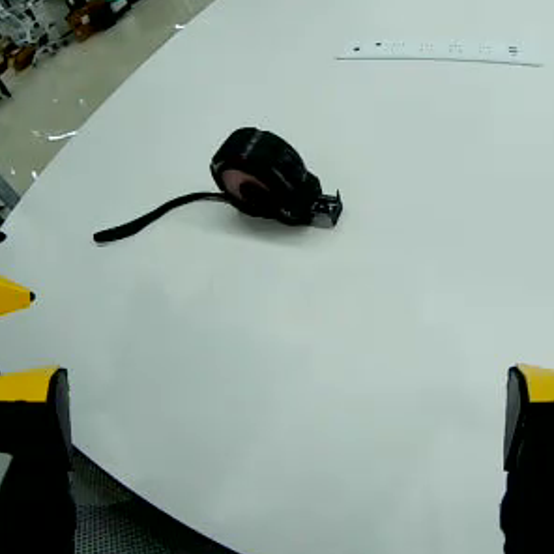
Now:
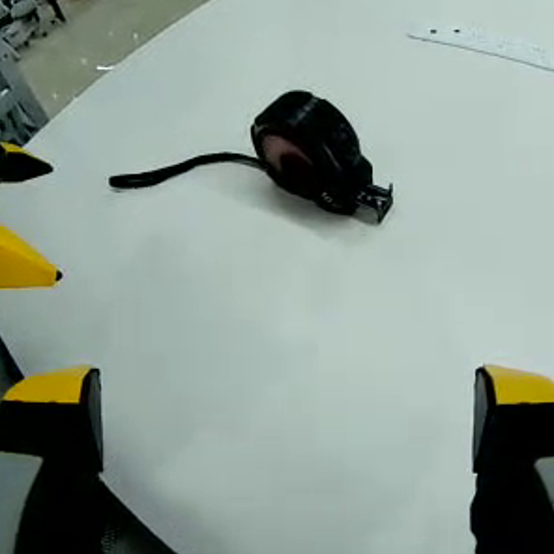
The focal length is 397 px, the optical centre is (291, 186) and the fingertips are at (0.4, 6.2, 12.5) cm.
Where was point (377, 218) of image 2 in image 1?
[331, 222]
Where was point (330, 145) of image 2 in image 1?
[279, 168]
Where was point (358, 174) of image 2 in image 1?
[308, 188]
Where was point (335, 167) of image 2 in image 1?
[288, 186]
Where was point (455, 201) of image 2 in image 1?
[399, 196]
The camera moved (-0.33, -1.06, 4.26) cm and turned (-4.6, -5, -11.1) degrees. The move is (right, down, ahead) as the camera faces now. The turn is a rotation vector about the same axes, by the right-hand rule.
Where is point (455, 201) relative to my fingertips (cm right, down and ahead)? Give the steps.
Same point in image 1: (399, 196)
Lens distortion: too large to triangulate
Estimated depth: about 29.9 cm
Right of the camera: about 13.1 cm
Down from the camera: about 1.1 cm
Offset = (right, down, depth) - fingertips = (13.1, 1.1, 29.9) - (0.4, 6.2, 12.5) = (12.7, -5.1, 17.4) cm
Between the fingers? no
